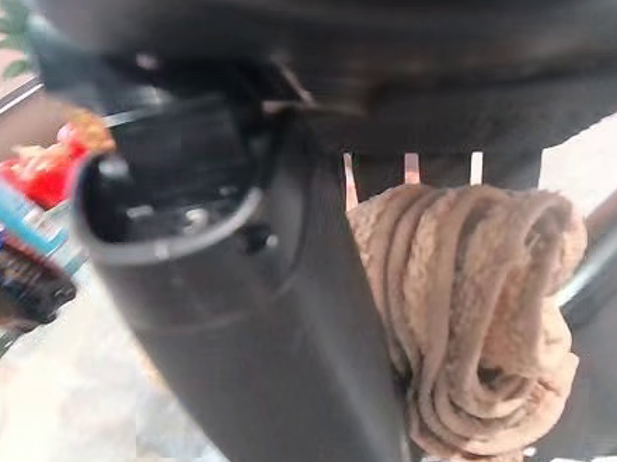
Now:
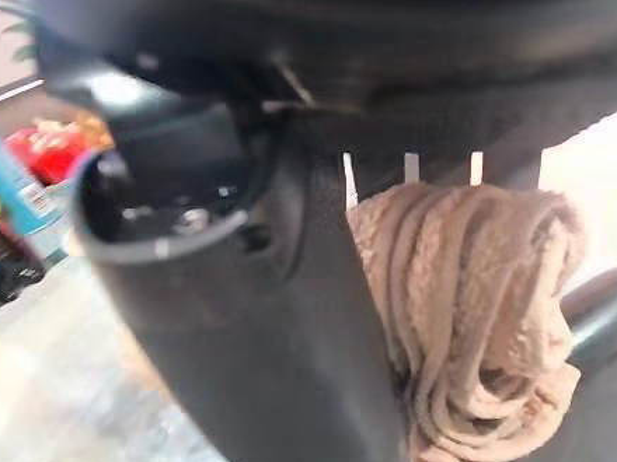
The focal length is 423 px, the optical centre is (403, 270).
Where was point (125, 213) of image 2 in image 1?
on the gripper
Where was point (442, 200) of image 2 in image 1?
moved
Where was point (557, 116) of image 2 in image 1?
on the gripper
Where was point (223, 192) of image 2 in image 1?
on the gripper
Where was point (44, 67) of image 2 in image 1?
on the gripper
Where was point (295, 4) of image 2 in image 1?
on the gripper
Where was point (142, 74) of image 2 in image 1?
on the gripper
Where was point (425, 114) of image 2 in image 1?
on the gripper
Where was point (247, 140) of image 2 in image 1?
on the gripper
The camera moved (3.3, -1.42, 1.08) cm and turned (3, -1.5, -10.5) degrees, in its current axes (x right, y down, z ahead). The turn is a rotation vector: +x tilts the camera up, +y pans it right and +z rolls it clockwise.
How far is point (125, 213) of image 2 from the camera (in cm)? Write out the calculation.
Match in image 1: it moves with the camera, so can't triangulate
Depth by eye ≈ 5.8 cm
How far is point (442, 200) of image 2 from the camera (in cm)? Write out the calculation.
Match in image 1: it moved, so can't triangulate
Depth by eye ≈ 7.8 cm
